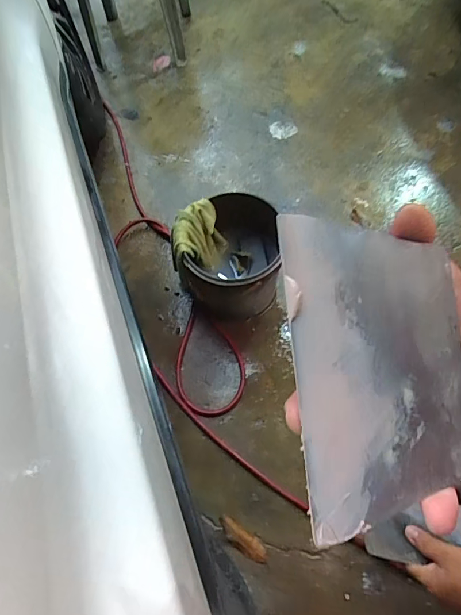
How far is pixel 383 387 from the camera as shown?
20.0cm

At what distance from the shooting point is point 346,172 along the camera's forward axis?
4.159ft

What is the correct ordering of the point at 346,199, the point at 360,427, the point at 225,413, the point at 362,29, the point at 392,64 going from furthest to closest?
1. the point at 362,29
2. the point at 392,64
3. the point at 346,199
4. the point at 225,413
5. the point at 360,427

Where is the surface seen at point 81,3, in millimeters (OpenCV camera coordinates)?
(-490, -1000, 1377)

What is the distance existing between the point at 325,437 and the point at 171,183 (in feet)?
4.033

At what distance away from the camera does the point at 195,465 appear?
0.907 metres

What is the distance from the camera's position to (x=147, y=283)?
110.3 centimetres

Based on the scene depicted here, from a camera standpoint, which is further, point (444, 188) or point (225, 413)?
point (444, 188)

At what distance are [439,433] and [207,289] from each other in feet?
2.597

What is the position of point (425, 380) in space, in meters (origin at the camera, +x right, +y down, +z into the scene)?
(0.097, 0.036, 0.209)

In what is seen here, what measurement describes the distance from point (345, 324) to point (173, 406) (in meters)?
0.817

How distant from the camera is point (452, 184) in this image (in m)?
1.230

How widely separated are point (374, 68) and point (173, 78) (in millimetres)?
715

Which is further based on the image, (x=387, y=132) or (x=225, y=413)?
(x=387, y=132)

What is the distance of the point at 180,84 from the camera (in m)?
1.465

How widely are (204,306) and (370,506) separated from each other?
829 mm

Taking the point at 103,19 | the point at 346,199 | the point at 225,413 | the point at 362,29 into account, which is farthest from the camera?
the point at 362,29

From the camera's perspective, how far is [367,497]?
18.7cm

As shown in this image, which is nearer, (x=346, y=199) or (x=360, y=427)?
(x=360, y=427)

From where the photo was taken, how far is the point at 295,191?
121.7 centimetres

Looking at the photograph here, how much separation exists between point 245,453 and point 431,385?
2.541ft

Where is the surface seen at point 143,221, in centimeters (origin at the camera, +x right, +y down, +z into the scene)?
(-24.4, -24.1, 117.5)

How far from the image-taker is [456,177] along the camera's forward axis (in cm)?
124.5
